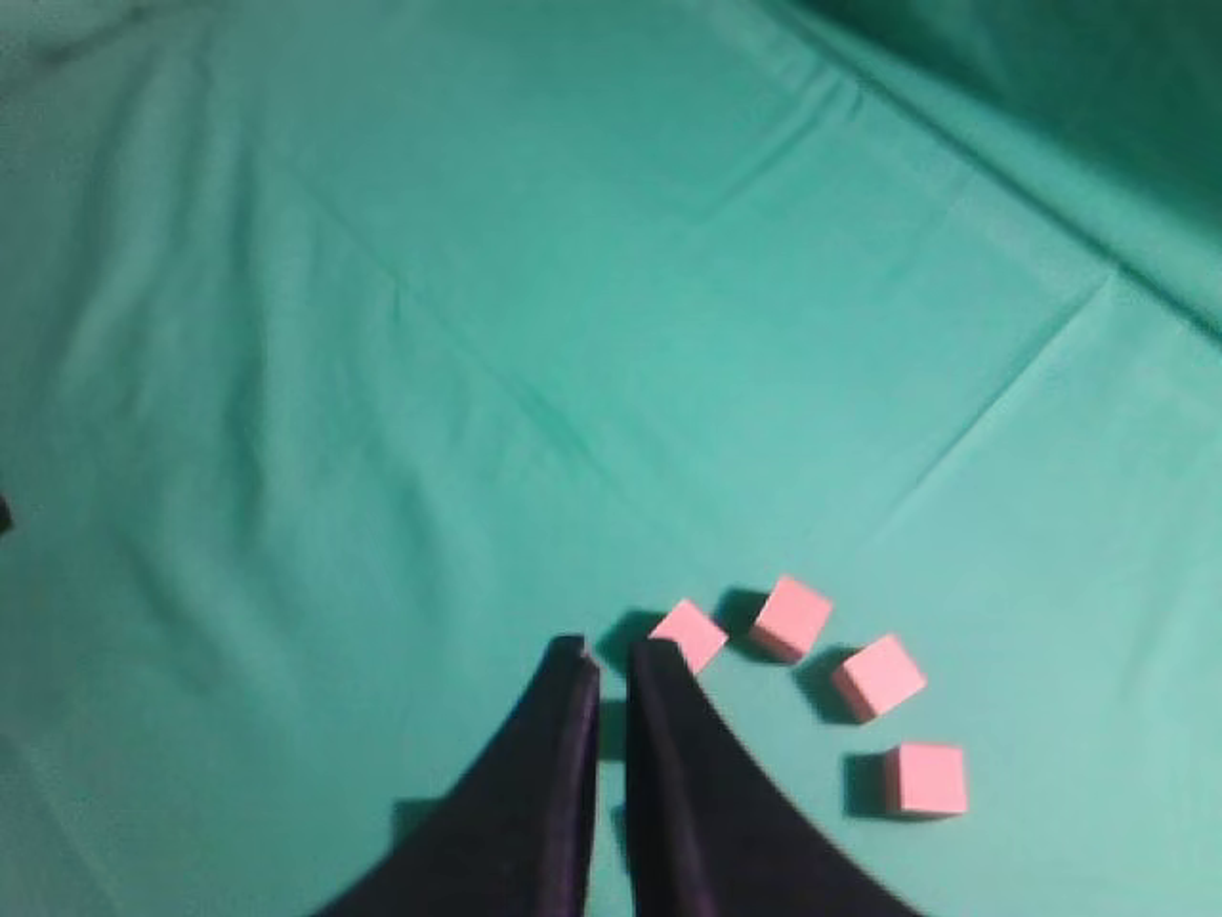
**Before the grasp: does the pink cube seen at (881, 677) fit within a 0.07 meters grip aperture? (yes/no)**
Yes.

